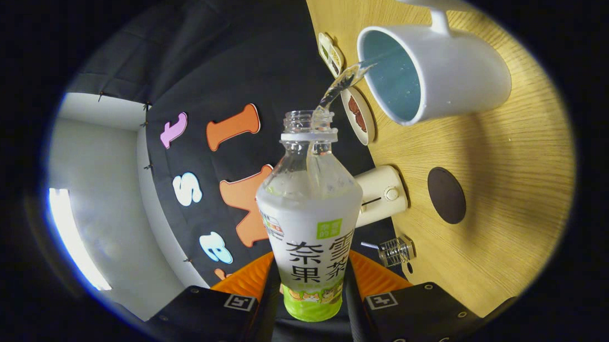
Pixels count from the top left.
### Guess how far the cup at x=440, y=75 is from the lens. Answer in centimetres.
Along the camera's viewing axis, the cup at x=440, y=75 is 5.4 centimeters out.

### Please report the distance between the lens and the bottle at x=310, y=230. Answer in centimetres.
The camera is separated from the bottle at x=310, y=230 by 8.3 centimeters.

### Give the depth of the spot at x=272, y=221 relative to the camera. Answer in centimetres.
The spot at x=272, y=221 sits 8.9 centimeters from the camera.

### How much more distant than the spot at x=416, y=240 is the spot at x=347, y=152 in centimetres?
Relative to the camera, the spot at x=347, y=152 is deeper than the spot at x=416, y=240 by 26.3 centimeters.

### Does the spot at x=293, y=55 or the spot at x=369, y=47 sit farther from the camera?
Ranking the spot at x=293, y=55 and the spot at x=369, y=47 by depth, the farther comes out as the spot at x=293, y=55.

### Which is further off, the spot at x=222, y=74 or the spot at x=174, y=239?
In this photo, of the spot at x=222, y=74 and the spot at x=174, y=239, the more distant one is the spot at x=174, y=239.

